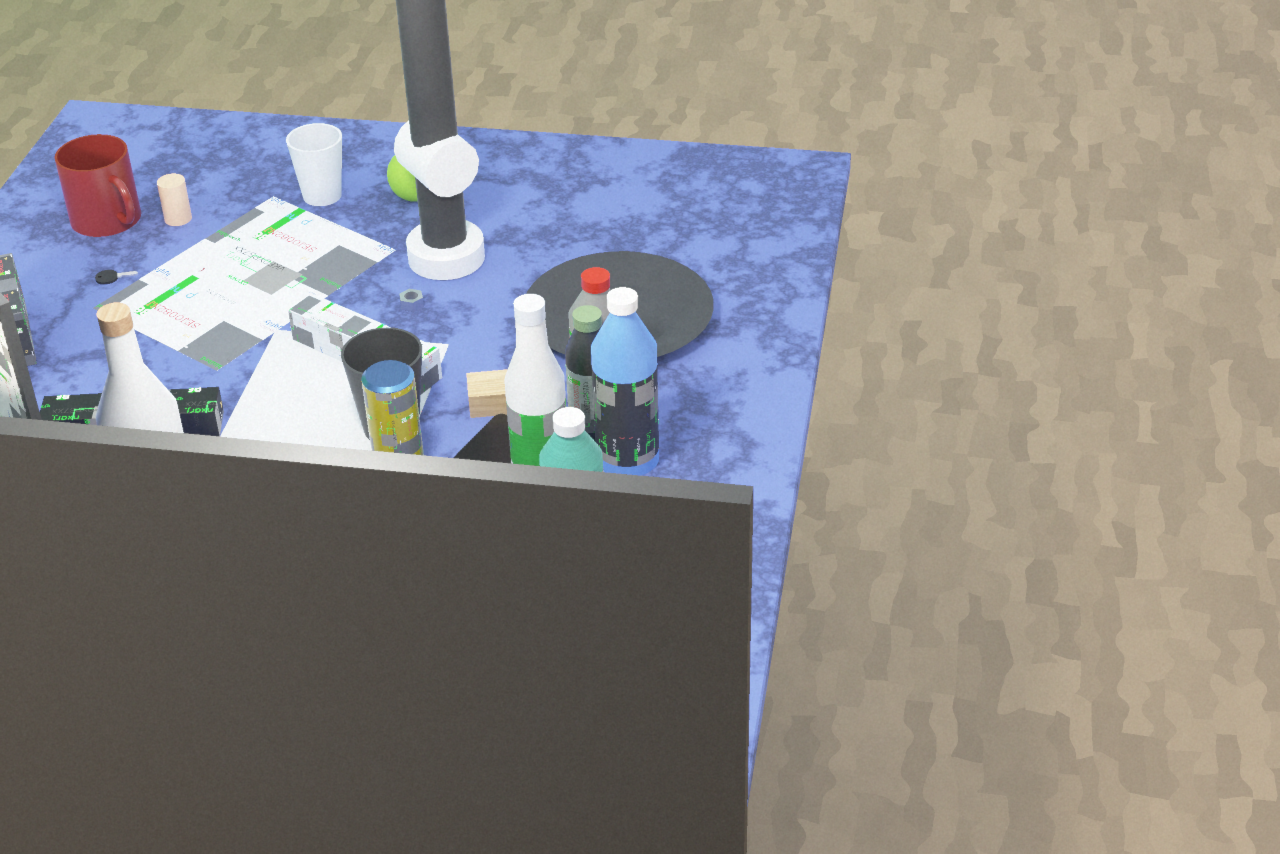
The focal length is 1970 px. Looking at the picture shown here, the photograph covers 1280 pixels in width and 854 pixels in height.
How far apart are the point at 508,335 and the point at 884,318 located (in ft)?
4.433

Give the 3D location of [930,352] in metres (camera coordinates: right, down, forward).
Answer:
(0.500, -0.128, 3.397)

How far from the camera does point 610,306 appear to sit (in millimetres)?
1952

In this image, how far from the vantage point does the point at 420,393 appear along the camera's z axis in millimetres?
2102

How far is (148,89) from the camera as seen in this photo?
417.3cm

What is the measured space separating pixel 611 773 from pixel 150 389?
1.939 ft

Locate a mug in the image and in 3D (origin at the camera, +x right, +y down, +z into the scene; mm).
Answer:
(98,185), at (-657, -293, 2395)

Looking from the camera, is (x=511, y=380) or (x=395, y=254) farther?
(x=395, y=254)

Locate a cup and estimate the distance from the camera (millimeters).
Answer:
[317,162], 2433 millimeters

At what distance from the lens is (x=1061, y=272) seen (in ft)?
11.729

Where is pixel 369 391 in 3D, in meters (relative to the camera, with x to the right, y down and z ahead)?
(-0.271, -0.036, 1.976)

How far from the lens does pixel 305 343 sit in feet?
7.383

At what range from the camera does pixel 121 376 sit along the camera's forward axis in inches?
71.65

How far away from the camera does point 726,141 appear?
3.956 metres

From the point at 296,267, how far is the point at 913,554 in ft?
3.637

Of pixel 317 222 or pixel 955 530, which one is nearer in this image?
pixel 317 222

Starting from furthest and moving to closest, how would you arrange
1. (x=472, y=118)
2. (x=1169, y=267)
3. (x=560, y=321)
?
(x=472, y=118) > (x=1169, y=267) > (x=560, y=321)

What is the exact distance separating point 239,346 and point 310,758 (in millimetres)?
744

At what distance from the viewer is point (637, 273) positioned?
91.89 inches
